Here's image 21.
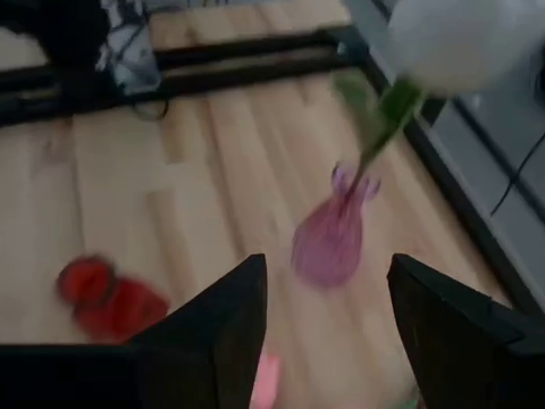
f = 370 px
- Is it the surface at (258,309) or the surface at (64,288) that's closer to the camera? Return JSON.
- {"estimate": "surface at (258,309)"}
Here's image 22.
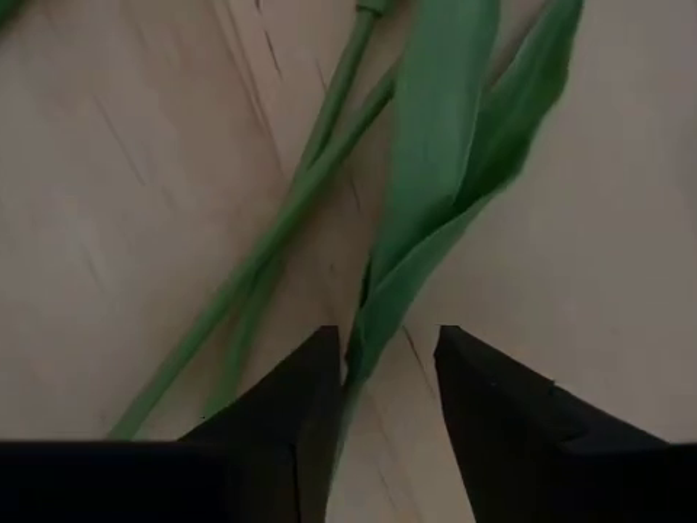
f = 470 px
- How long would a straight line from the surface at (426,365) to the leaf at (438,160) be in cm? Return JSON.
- {"estimate_cm": 5.0}
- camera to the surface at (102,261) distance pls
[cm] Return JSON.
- {"estimate_cm": 11.0}
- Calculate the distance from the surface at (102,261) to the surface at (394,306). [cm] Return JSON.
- {"estimate_cm": 6.9}
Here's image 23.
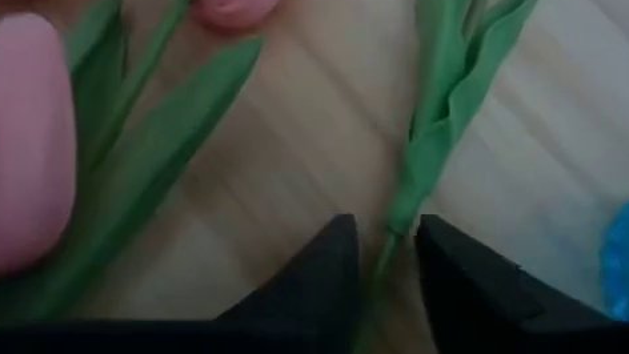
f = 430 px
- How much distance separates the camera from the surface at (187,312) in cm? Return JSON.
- {"estimate_cm": 9.4}
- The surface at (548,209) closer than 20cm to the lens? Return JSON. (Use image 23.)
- {"estimate": true}
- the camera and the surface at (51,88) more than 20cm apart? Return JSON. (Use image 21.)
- {"estimate": true}
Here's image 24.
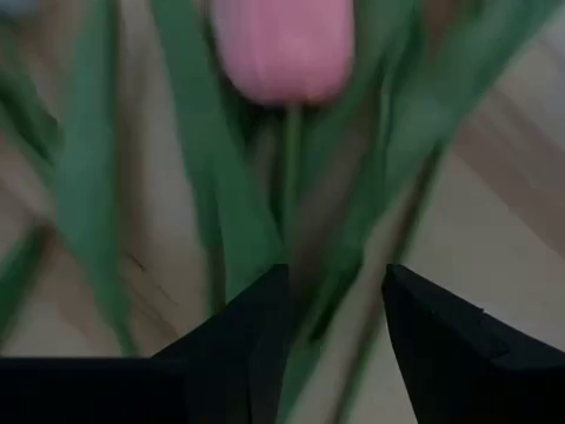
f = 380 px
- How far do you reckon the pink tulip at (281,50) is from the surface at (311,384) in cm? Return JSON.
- {"estimate_cm": 10.4}
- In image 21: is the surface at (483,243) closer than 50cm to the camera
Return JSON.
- {"estimate": true}
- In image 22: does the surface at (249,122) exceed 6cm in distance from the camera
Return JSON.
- {"estimate": true}
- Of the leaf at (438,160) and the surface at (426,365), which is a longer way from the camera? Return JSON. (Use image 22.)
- {"estimate": "surface at (426,365)"}
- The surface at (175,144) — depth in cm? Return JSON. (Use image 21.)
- {"estimate_cm": 43.5}
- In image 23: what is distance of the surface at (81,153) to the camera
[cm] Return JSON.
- {"estimate_cm": 9.0}
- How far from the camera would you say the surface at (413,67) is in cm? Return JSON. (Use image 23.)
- {"estimate_cm": 11.4}
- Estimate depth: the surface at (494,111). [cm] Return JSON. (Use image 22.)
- {"estimate_cm": 10.3}
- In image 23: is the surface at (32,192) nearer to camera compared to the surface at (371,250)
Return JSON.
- {"estimate": true}
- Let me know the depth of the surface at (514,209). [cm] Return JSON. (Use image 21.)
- {"estimate_cm": 142.7}
